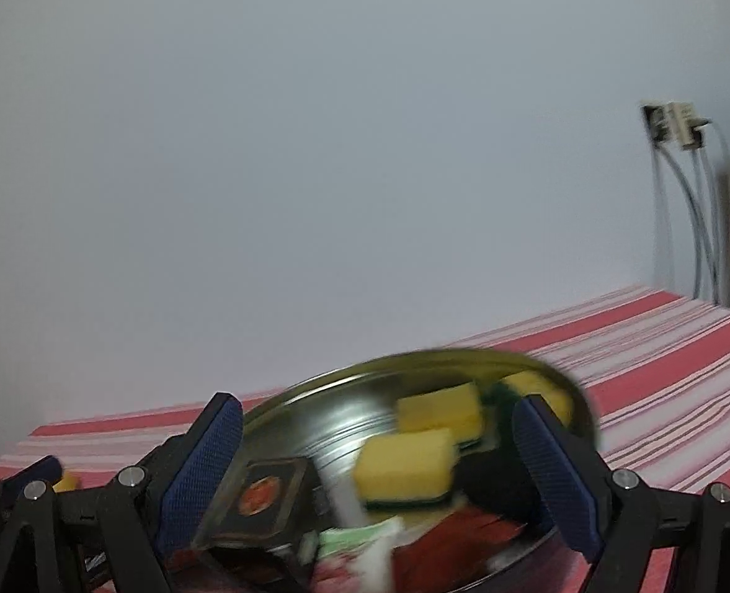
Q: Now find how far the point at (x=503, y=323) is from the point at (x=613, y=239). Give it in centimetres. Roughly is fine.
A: Estimated: 24 cm.
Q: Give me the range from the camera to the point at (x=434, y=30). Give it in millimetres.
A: The point at (x=434, y=30) sits about 444 mm away.
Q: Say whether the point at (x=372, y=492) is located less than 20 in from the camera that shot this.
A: Yes.
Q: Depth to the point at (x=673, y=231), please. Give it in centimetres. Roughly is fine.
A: Roughly 54 cm from the viewpoint.
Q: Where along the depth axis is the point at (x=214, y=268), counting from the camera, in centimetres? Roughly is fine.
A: The camera is 50 cm from the point at (x=214, y=268).
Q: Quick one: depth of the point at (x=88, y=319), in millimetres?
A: Estimated at 484 mm.
